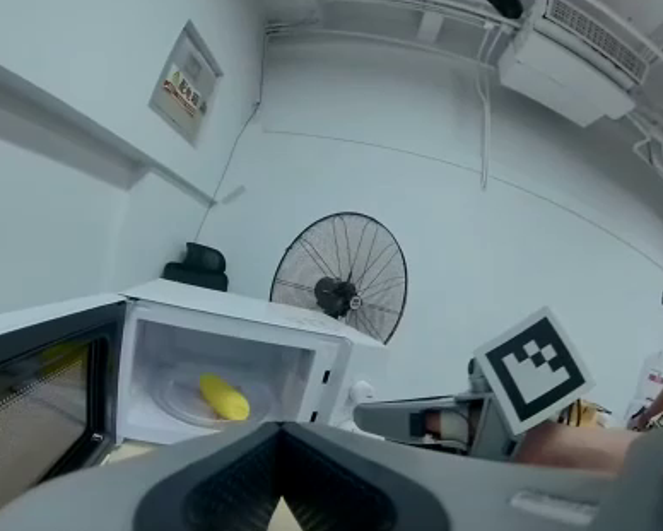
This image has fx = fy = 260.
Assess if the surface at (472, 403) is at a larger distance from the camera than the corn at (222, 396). No.
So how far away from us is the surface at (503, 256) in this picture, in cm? 174.6 cm.
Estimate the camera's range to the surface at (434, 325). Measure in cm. 168.4 cm.
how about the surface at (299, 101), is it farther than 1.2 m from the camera Yes.
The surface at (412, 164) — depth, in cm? 179.7 cm.
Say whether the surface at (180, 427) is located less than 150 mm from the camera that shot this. No.
